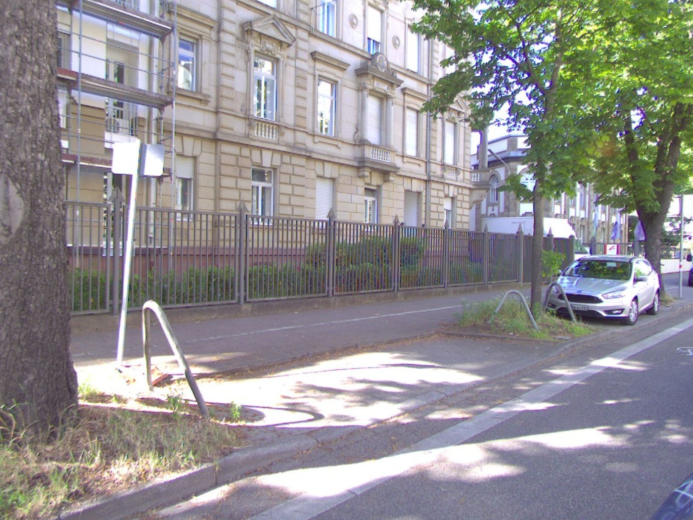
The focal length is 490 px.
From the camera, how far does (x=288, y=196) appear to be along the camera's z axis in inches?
704

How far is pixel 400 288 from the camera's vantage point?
45.6 feet

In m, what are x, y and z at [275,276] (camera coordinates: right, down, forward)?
(-1.58, 0.36, 10.78)

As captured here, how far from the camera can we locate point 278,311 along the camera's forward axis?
9.95 metres

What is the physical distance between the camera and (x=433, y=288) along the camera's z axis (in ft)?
47.4

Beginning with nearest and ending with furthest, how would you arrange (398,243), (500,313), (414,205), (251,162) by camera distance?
(500,313), (398,243), (251,162), (414,205)

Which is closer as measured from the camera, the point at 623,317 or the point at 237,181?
the point at 623,317

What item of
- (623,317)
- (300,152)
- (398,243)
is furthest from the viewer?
(300,152)

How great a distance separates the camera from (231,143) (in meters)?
16.0

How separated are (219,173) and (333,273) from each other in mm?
6262

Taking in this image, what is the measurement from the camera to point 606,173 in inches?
761

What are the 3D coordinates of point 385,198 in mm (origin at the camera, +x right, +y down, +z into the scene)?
(1731, -2692, 22476)

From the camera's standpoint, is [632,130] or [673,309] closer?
[673,309]

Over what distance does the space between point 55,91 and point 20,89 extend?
0.83 feet

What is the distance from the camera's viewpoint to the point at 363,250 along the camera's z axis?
47.7 ft

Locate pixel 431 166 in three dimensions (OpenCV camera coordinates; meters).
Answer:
(4.15, -4.48, 24.96)

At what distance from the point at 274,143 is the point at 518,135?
992 inches

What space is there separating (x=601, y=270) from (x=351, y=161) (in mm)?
10305

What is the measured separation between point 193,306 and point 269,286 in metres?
1.72

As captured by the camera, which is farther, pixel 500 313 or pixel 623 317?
pixel 623 317

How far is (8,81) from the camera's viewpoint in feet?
9.07

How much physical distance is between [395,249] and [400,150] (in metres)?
11.0

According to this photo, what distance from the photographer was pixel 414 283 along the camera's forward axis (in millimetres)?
14636
